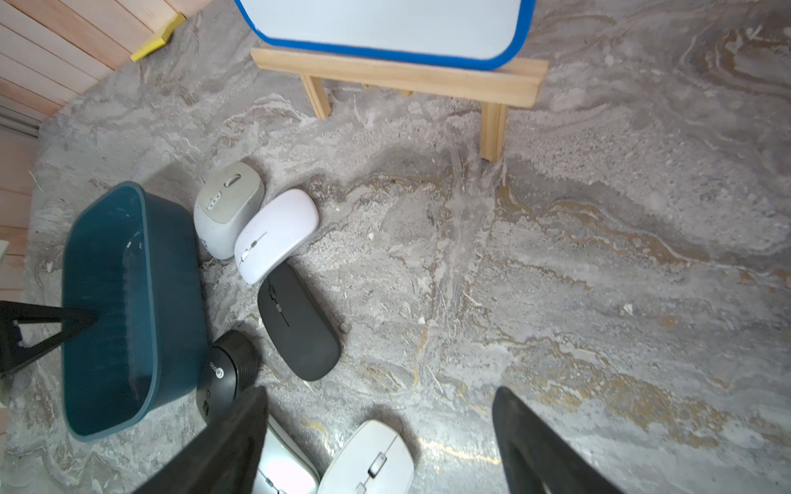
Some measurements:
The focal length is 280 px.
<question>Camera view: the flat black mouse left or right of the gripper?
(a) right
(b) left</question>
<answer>b</answer>
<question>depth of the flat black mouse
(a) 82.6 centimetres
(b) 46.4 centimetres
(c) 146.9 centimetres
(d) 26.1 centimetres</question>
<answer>d</answer>
